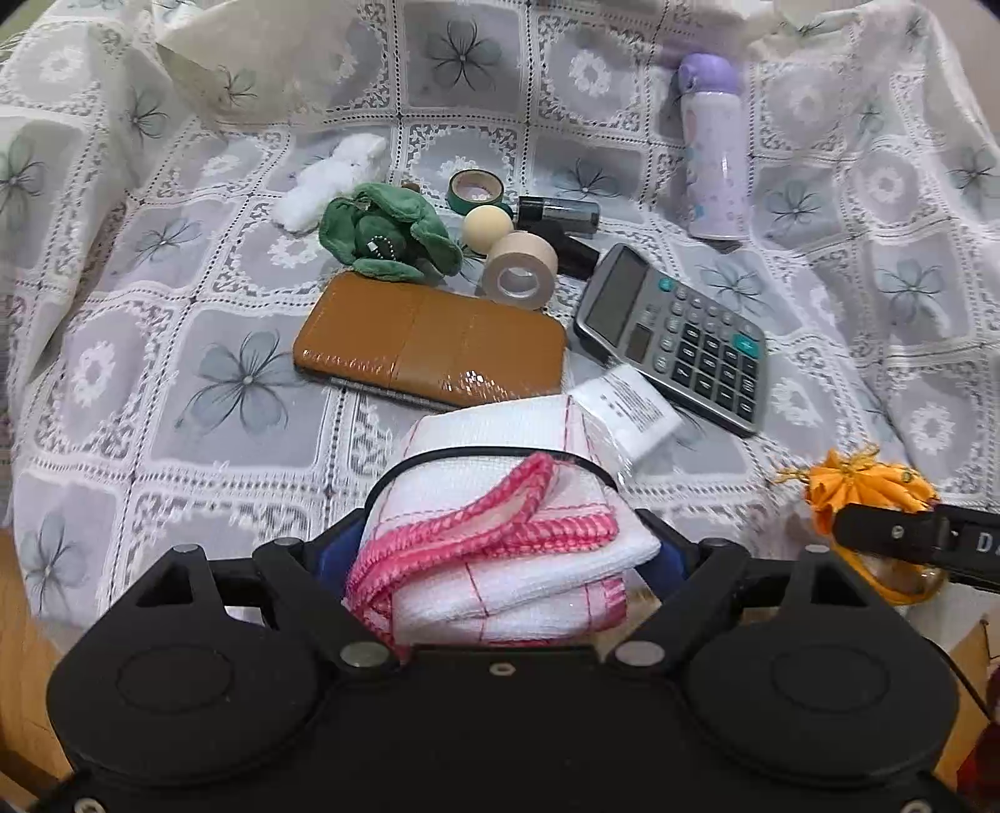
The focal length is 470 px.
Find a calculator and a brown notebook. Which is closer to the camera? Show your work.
Calculator: pixel (695, 348), depth ~ 29.8 cm
Brown notebook: pixel (422, 343), depth ~ 25.2 cm
Depths: 25.2 < 29.8
Answer: brown notebook
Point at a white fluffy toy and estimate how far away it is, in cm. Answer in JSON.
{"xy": [355, 162], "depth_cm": 32.1}
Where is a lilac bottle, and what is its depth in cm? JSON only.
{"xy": [713, 117], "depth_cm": 33.6}
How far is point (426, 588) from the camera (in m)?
0.097
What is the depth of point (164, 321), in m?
0.244
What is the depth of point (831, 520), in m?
0.169
